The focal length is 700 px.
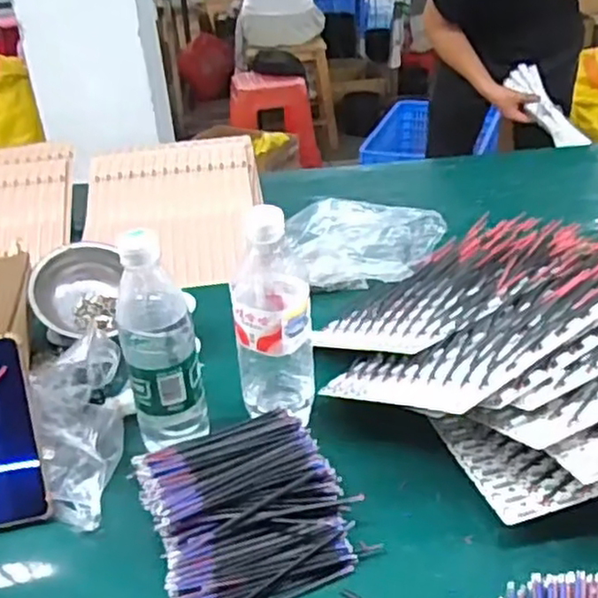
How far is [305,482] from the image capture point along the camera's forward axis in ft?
1.89

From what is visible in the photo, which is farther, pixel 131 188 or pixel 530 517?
pixel 131 188

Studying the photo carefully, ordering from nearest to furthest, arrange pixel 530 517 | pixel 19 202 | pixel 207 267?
pixel 530 517, pixel 207 267, pixel 19 202

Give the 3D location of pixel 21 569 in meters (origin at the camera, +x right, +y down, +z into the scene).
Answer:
(-0.225, 0.219, 0.555)

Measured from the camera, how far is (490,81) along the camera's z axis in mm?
1699

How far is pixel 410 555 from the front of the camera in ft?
1.81

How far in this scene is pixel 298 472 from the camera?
0.58 metres

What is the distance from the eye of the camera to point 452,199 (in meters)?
1.26

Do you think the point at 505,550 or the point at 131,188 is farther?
the point at 131,188

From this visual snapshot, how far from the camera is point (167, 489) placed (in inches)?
21.74

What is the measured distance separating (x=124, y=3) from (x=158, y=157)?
1.14 meters

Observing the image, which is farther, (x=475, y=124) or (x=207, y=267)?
(x=475, y=124)

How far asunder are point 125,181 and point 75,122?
1.22 meters

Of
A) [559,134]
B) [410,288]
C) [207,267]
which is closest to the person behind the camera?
[410,288]

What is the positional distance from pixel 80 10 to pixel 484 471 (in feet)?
6.01

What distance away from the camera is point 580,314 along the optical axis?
626 millimetres

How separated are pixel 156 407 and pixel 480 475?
11.28 inches

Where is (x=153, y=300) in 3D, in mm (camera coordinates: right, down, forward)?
(-121, 1, 580)

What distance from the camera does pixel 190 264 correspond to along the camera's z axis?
93.3cm

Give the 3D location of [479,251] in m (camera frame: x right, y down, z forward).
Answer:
(0.204, -0.053, 0.804)

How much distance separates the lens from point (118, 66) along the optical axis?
6.685 ft

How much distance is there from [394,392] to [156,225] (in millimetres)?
504

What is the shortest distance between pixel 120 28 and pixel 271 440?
1.72 m
